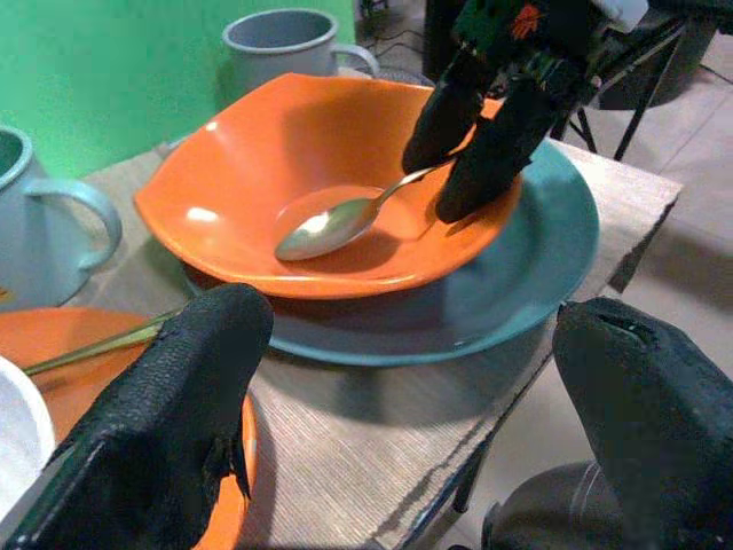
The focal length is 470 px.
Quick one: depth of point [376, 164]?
302 millimeters
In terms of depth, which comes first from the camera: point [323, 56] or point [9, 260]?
point [9, 260]
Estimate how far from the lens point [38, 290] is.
243 millimeters
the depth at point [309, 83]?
307 millimeters
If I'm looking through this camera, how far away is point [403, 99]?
292 millimeters
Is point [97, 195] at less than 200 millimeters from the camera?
no
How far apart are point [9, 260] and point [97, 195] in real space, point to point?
51 millimeters
